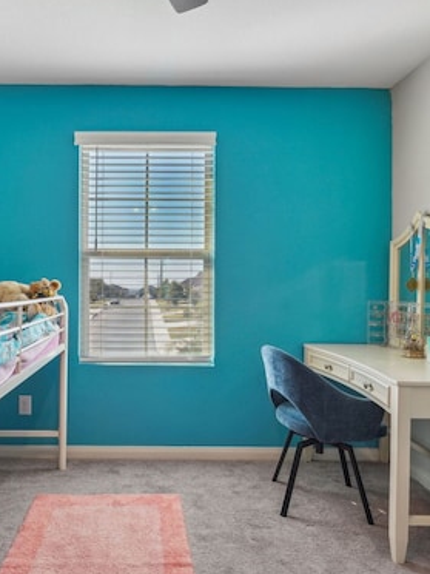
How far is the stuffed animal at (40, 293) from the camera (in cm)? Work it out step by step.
Endpoints: (44, 277), (44, 314)
Physical span: about 19.1 cm
Apparent span = 314 - 277 = 37 px
Focal length: about 530 px
Depth = focal length * physical span / apparent span = 530 * 19.1 / 37 = 273.6 cm
